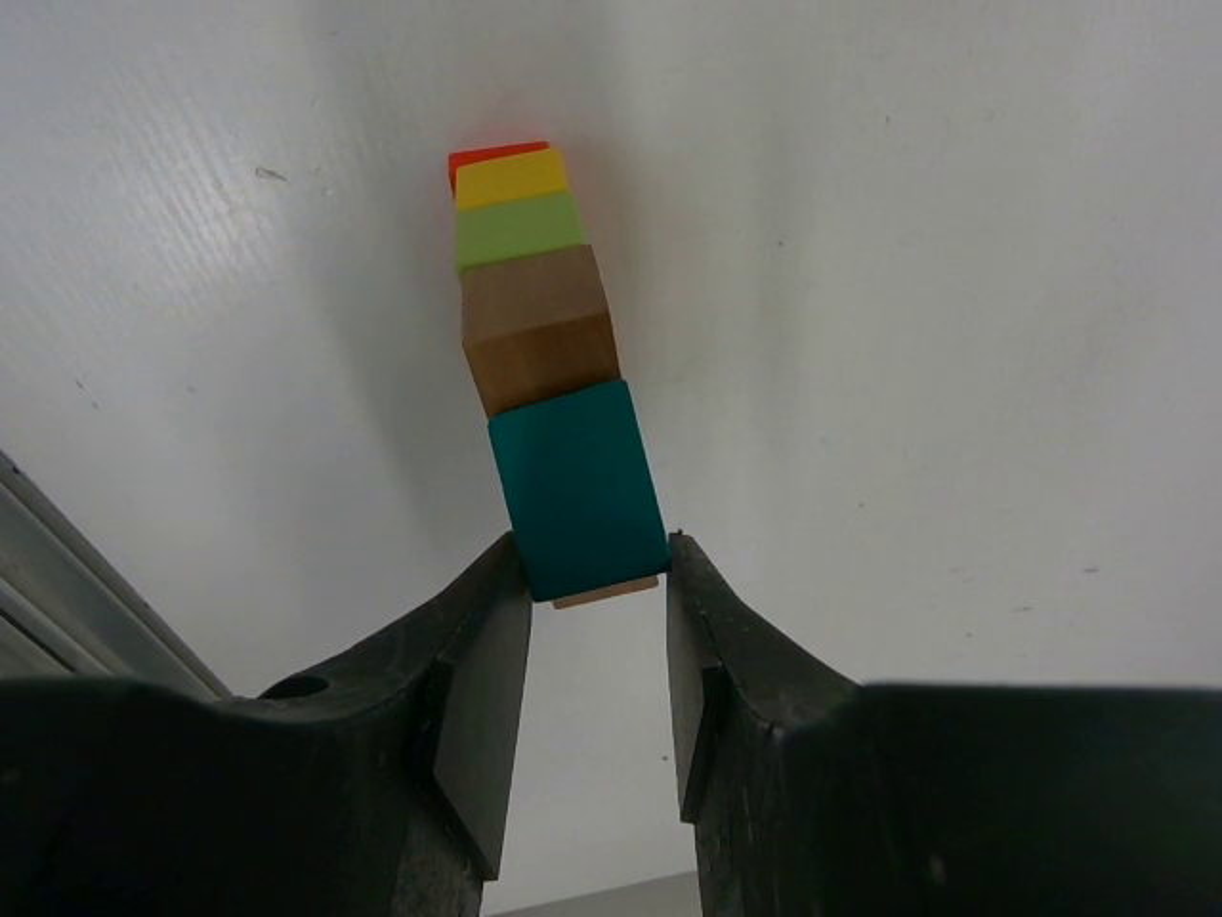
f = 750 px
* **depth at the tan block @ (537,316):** 12.3 centimetres
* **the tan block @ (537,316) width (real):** 2.4 centimetres
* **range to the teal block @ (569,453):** 13.0 centimetres
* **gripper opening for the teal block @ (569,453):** 2.5 centimetres
